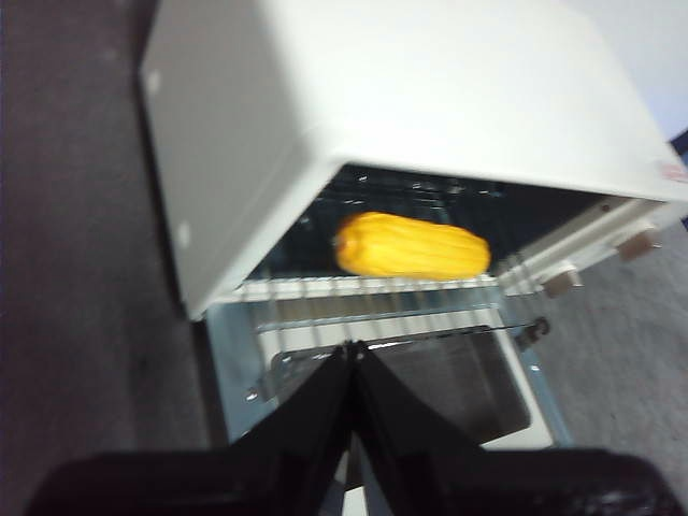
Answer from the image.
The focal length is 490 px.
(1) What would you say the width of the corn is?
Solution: 3.6 centimeters.
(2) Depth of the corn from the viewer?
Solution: 28.7 centimeters.
